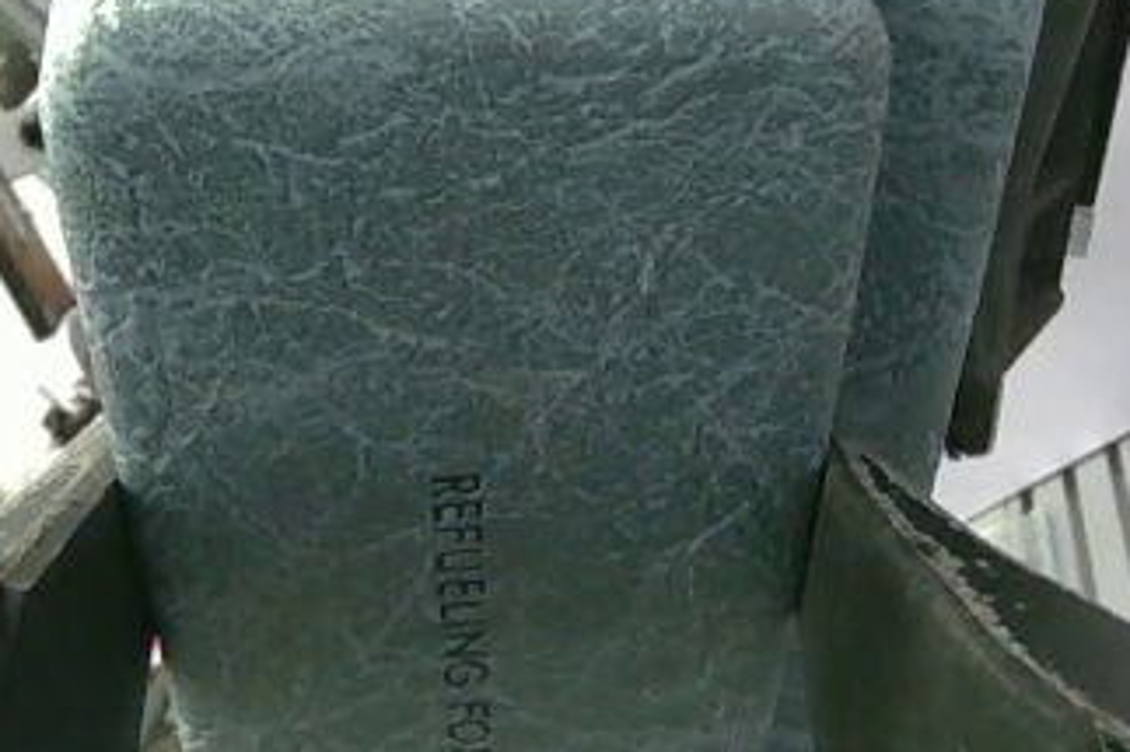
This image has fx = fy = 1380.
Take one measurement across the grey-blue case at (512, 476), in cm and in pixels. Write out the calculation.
Real span ~ 6.1 cm
Edge pixels: (131, 491), (820, 464)
Apparent span = sqrt((820 - 131)**2 + (491 - 464)**2) = 690 px
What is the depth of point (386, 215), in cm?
10.7
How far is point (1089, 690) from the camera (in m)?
0.08
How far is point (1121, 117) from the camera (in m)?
0.72
